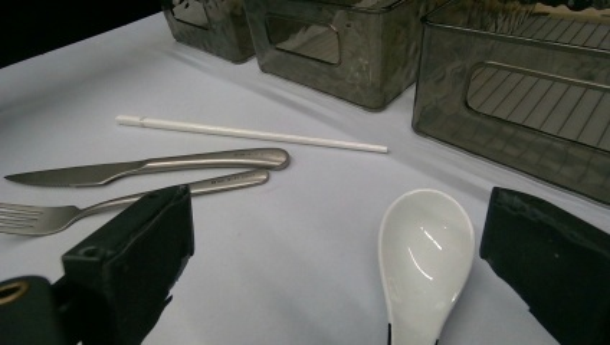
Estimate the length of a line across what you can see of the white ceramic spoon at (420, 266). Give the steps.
True size ≈ 3.9 cm
Endpoints: (379, 266), (471, 266)
Size in the image = 471 - 379 = 92 px
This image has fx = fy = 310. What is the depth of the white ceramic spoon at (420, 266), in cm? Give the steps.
Depth = focal length × true size / size in the image = 310 × 3.9 / 92 = 13.1 cm
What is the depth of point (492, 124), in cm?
17.7
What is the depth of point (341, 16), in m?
0.210
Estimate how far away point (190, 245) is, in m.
0.086
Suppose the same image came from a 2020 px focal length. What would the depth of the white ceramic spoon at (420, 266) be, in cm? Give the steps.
Depth = focal length × true size / size in the image = 2020 × 3.9 / 92 = 85.6 cm
